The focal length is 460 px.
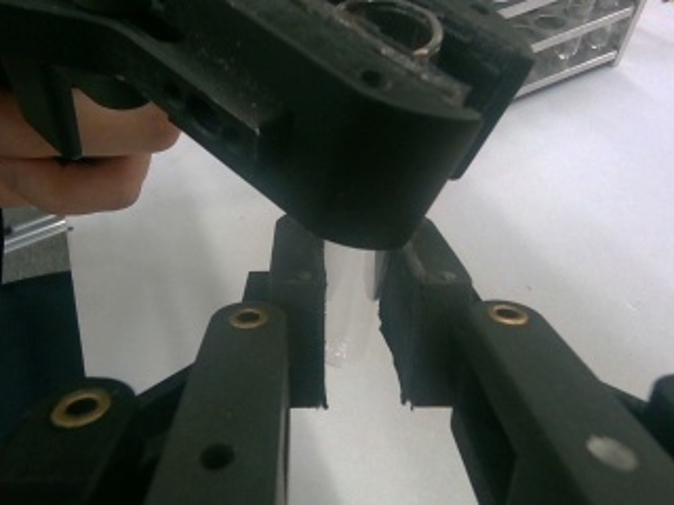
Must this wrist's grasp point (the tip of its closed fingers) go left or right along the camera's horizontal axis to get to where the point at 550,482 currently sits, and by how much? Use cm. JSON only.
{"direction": "right", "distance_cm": 1.9}

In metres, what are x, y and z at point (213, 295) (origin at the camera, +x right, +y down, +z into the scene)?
(-0.065, 0.023, 0.237)

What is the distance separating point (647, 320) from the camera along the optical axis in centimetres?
21.2

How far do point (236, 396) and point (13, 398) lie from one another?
25.1 centimetres

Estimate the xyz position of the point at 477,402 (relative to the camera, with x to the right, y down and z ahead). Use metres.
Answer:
(0.022, 0.024, 0.072)

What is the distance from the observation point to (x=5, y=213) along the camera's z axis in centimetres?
117.6

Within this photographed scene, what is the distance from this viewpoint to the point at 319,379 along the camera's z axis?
81 mm

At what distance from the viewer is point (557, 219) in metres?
0.25

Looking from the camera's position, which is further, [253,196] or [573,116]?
[573,116]

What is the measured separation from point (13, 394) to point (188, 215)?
0.445ft

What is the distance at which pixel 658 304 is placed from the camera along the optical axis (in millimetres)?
217

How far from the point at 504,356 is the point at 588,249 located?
20.4 centimetres

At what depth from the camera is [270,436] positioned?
0.05 meters

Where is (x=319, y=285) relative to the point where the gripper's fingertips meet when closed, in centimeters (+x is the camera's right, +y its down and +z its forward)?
(-0.7, -0.1, -3.6)

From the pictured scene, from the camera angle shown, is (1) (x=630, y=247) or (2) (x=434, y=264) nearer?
(2) (x=434, y=264)

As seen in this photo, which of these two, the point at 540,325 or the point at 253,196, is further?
the point at 253,196

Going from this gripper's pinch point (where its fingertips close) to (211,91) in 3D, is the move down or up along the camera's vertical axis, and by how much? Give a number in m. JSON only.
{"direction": "up", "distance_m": 0.029}

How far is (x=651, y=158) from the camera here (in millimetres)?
275

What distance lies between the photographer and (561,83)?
0.33 m

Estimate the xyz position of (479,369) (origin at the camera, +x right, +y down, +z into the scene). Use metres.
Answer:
(0.021, 0.017, 0.068)

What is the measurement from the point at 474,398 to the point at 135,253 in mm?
233

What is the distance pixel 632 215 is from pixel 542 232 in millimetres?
50

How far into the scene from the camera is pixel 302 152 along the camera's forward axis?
2.56 inches

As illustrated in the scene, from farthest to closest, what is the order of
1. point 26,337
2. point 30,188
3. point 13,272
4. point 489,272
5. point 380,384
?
point 13,272
point 26,337
point 489,272
point 380,384
point 30,188

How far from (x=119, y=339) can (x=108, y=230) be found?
3.16 inches

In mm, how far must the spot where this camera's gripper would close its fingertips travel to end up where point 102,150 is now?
81

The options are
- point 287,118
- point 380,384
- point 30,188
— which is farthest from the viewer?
point 380,384
